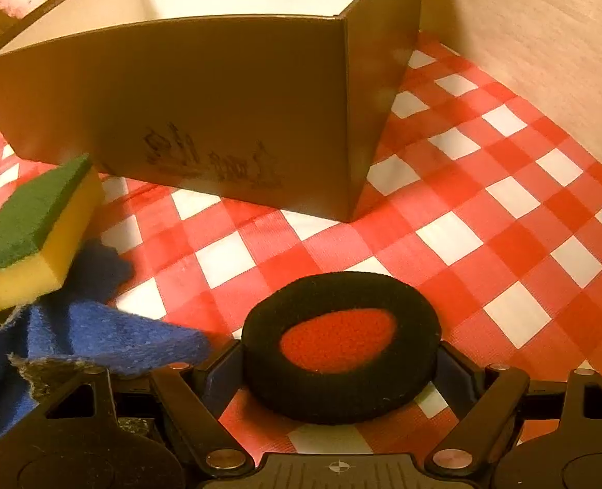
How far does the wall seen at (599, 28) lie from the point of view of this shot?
16.9 centimeters
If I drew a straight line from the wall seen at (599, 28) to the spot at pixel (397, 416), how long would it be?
27.0 centimeters
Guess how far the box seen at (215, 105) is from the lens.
16.8 centimeters
